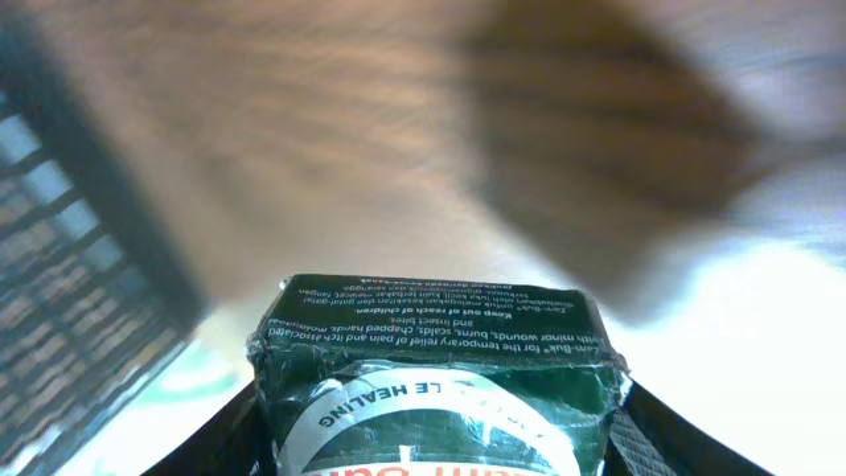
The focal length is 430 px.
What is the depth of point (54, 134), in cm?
33.2
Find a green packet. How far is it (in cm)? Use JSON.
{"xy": [430, 377], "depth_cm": 6.6}
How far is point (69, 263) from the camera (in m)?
0.352
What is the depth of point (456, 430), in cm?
6.8
